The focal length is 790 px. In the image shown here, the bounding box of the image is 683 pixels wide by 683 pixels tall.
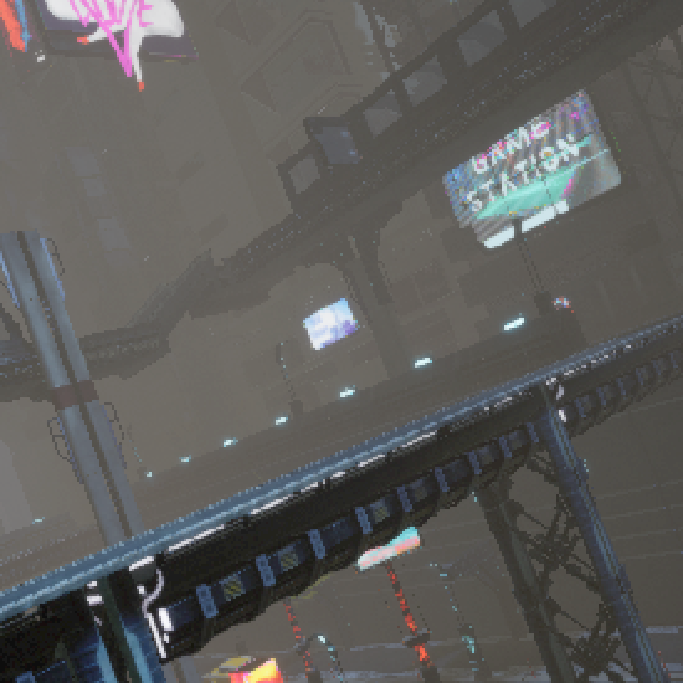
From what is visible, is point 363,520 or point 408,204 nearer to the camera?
point 363,520

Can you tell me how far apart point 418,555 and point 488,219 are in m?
19.9

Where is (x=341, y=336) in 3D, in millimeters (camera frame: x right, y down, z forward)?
(-229, -185, 63446)

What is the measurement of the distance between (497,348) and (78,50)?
42315 millimetres

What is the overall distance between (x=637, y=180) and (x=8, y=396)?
114 feet

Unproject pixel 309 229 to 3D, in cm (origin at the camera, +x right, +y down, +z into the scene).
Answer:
(-196, -604, 4465)

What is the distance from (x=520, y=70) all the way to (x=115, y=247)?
52.9 m

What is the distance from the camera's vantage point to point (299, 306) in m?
69.0

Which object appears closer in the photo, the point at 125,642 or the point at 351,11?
the point at 125,642

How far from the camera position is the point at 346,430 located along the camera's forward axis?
147ft

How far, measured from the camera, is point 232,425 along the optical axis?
255ft

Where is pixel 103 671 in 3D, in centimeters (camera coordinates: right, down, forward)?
(-352, 487, 1111)

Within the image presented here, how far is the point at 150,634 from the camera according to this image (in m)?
11.9

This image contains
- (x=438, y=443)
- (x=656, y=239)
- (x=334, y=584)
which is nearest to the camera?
(x=438, y=443)

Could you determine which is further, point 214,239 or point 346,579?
point 214,239

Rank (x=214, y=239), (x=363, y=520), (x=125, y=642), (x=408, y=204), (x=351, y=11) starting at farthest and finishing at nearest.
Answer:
(x=214, y=239) > (x=351, y=11) > (x=408, y=204) > (x=363, y=520) > (x=125, y=642)

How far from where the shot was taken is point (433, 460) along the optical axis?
57.8 feet

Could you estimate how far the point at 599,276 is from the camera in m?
44.6

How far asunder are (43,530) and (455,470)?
220ft

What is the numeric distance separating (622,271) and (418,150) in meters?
13.3

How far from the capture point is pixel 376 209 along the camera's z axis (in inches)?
1760

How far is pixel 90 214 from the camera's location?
258 feet

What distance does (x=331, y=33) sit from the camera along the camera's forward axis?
62396mm
